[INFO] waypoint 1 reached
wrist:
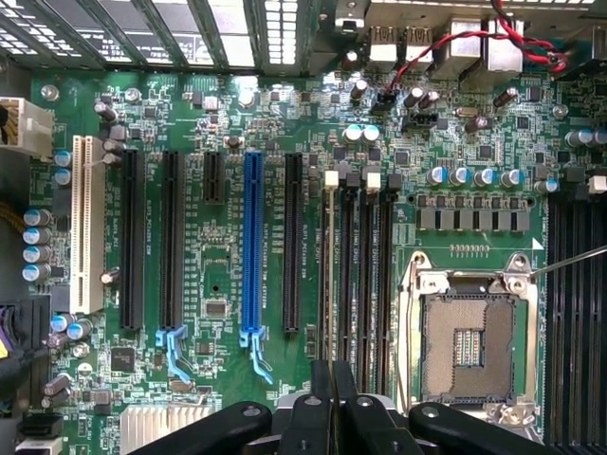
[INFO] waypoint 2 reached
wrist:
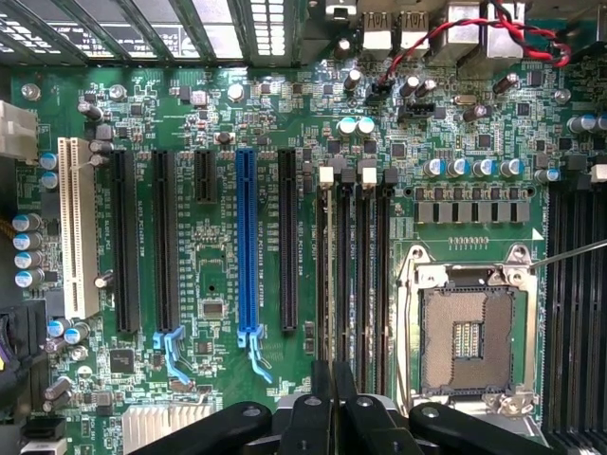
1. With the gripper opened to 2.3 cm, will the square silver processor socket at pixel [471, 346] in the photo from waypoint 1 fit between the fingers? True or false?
false
